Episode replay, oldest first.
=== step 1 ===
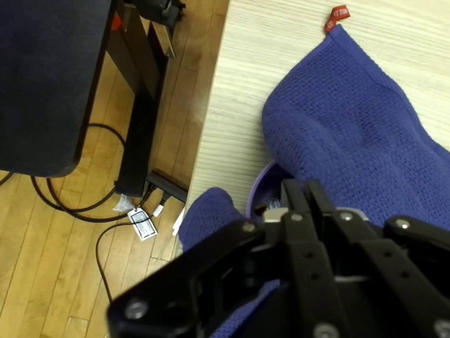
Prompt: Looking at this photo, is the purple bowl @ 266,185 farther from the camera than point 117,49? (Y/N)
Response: N

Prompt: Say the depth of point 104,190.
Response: Roughly 101.7 cm.

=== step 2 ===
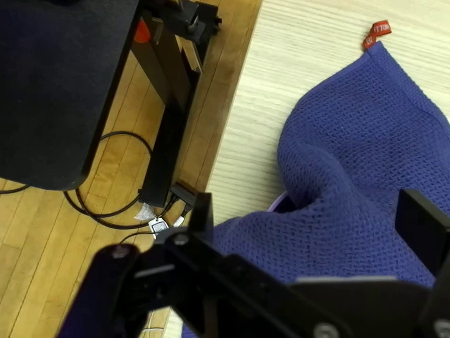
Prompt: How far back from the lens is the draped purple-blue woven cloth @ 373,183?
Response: About 26.4 cm from the camera.

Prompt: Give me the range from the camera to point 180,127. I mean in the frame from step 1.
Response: The depth is 105.1 cm.

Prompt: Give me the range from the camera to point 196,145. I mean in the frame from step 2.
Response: Point 196,145 sits about 104.4 cm away.

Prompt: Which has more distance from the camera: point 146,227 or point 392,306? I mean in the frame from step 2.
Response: It's point 146,227.

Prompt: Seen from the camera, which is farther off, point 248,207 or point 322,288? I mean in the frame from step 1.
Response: Point 248,207 is the more distant one.

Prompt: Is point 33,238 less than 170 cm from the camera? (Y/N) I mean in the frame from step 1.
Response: Y

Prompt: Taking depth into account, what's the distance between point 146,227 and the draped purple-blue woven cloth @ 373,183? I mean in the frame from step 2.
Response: The distance is about 83.8 cm.

